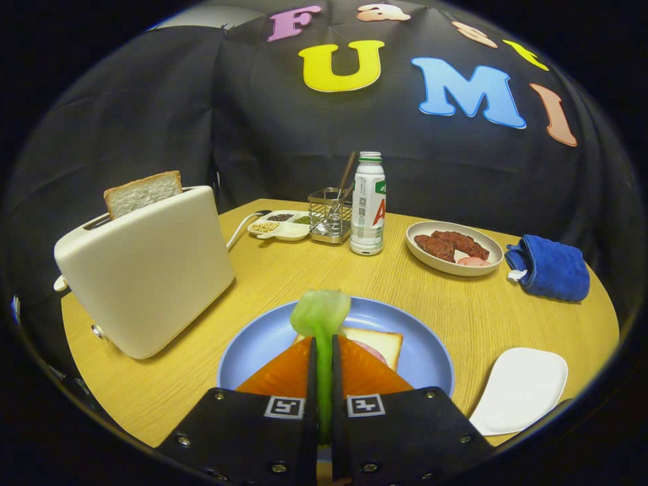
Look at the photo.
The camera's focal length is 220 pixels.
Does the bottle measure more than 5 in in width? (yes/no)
no
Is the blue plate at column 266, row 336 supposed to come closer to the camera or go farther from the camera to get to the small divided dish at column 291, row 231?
farther
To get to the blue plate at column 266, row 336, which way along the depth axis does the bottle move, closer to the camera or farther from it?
closer
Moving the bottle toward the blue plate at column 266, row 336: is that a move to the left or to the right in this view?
left
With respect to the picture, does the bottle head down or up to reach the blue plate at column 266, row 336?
down
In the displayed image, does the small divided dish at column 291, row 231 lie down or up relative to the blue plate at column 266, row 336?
up
